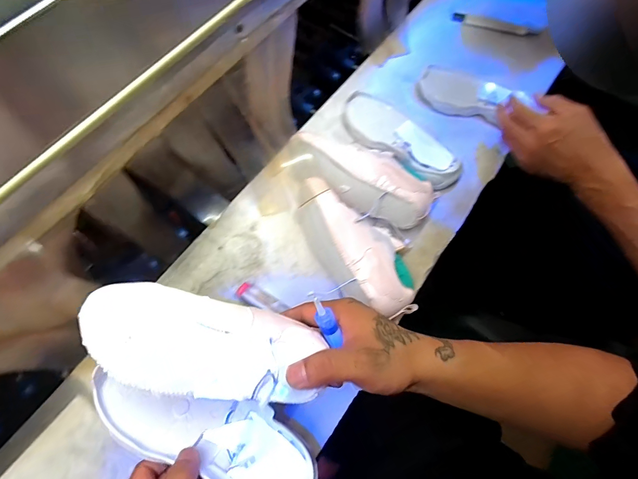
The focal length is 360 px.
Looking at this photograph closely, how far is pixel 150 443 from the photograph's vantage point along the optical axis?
0.329 metres

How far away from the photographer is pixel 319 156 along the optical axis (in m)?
0.481

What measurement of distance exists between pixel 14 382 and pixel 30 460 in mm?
115

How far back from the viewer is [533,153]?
46.1 centimetres

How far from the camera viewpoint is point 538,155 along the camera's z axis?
1.502 ft

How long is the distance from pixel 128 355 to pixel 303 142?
32.7 cm

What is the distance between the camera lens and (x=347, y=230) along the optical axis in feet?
1.449

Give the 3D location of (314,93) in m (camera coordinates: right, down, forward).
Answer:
(-0.009, -0.272, 0.667)

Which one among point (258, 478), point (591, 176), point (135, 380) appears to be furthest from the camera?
point (591, 176)

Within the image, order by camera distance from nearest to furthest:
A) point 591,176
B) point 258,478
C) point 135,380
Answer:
point 135,380, point 258,478, point 591,176

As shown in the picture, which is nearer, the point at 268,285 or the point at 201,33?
the point at 201,33

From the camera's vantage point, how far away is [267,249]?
19.98 inches

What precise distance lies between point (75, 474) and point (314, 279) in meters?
0.352

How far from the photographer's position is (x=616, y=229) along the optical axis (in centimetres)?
43.2

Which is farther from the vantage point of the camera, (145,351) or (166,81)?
(166,81)

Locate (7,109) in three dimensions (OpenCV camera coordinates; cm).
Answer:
(-38.0, -15.8, 43.4)

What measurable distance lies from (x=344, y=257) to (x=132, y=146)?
0.257 meters

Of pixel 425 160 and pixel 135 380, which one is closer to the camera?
pixel 135 380

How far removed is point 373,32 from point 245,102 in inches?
12.77

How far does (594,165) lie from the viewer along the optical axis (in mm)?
415

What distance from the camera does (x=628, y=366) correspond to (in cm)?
33.0

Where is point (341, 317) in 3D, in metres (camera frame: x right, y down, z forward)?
(0.020, 0.071, 0.322)

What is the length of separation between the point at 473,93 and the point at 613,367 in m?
0.447
